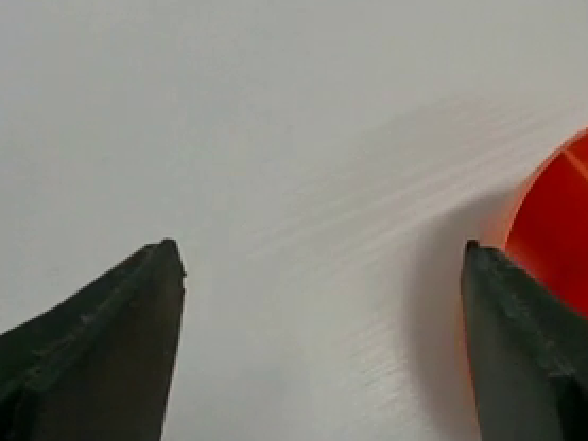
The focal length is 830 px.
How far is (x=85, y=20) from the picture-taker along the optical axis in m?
0.40

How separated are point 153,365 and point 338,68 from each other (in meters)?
0.28

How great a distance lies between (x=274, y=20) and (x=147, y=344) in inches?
11.59

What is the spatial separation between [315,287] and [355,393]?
49mm

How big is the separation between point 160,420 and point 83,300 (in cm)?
2.9

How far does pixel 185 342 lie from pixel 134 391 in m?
0.25

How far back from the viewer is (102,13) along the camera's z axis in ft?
1.30

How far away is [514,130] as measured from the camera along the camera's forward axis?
0.39 m

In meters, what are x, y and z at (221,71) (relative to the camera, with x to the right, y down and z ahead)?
(-0.034, -0.071, 0.392)

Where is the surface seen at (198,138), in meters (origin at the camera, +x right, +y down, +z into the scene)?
(-0.043, -0.038, 0.385)

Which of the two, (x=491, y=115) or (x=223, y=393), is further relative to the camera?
(x=491, y=115)

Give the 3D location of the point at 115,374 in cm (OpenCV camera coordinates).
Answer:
(-2.3, 2.0, 11.2)

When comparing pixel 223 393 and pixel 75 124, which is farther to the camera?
pixel 75 124

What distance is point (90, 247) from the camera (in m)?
0.37

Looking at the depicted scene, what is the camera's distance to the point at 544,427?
0.08 meters

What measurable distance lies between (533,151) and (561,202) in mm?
83

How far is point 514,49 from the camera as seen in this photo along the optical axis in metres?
0.40

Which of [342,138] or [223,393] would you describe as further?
[342,138]

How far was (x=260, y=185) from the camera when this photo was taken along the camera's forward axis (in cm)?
38.0

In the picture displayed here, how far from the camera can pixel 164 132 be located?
0.39 metres

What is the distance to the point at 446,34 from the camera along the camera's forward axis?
39.8 centimetres
